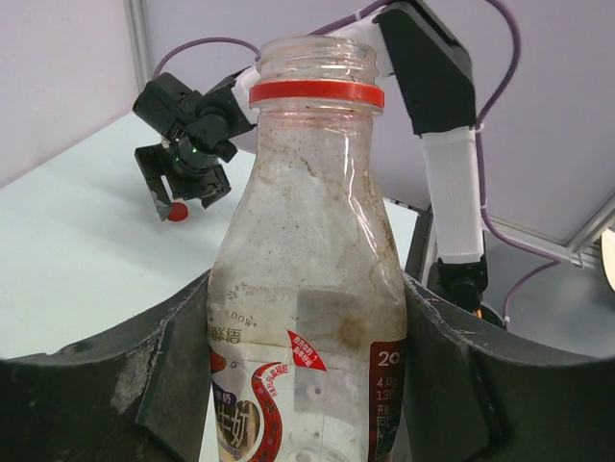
How far off is the pale counter seen at [78, 250] from the surface at [436, 200]? In inches, please. Digits only.
Answer:
21.1
In this picture, how far from the camera is the pale counter seen at [78, 250]? In inches, please. Digits only.
Answer:
23.0
For this image, determine the depth of the surface at [74, 34]. In inches, please. Digits only.
Answer:
27.3
Which is the more faraway one, the surface at [31, 133] or the surface at [401, 337]?
Answer:
surface at [31, 133]
Can you see whether the surface at [436, 200] or the surface at [110, 250] is farther from the camera?
Answer:
surface at [110, 250]
Which of the surface at [120, 201] and the surface at [442, 223] is at the front, depth-wise?
Answer:
surface at [442, 223]
